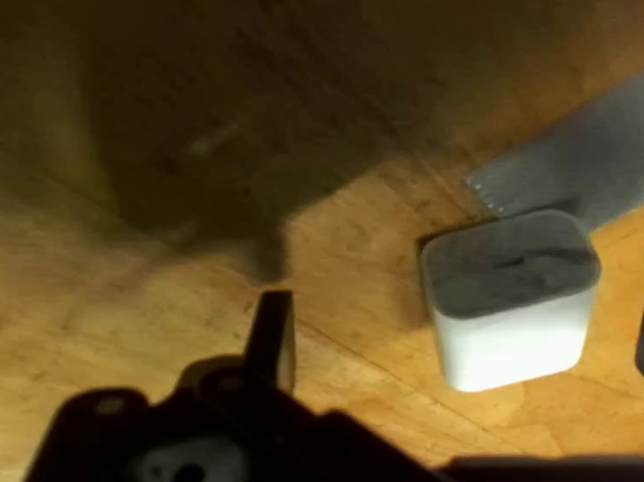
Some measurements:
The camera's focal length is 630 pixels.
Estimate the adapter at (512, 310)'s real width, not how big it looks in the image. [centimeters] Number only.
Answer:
4.0
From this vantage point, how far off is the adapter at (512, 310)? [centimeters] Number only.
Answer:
14.9
